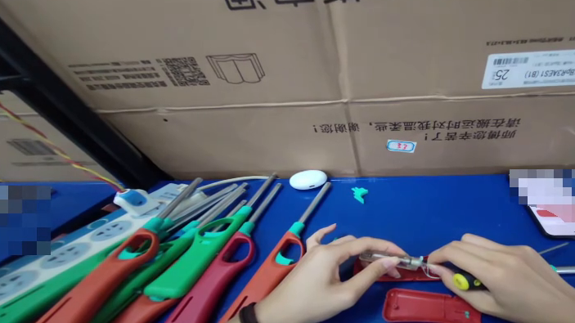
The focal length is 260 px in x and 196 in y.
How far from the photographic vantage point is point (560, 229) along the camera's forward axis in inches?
8.60

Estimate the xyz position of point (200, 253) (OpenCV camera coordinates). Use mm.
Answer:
(-90, 135, 330)

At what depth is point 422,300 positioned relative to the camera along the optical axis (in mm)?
208

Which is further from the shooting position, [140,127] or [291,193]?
[140,127]

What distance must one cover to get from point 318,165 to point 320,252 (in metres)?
0.26

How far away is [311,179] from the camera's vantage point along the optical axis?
0.44 metres

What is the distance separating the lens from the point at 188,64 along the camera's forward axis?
38.6 cm

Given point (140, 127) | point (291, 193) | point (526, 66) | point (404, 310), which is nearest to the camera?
point (404, 310)

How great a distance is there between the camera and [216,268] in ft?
1.04

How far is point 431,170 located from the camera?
0.39 m

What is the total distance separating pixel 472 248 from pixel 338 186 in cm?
25.9

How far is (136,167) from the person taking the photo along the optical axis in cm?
56.6

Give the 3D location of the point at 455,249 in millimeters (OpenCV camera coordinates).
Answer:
(137, 99, 185)

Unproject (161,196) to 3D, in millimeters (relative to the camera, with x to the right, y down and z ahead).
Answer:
(-174, 71, 473)

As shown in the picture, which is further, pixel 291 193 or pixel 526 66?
pixel 291 193

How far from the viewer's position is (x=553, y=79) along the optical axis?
23.1 centimetres

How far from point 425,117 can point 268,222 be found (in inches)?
11.51

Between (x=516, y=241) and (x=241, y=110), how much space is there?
42.0 cm

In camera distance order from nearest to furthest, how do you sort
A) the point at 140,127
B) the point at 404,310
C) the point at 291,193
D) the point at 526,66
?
the point at 404,310
the point at 526,66
the point at 291,193
the point at 140,127

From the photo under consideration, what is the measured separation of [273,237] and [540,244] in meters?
0.33

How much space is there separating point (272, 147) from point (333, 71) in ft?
0.63

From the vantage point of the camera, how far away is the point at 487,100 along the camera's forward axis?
0.28 meters
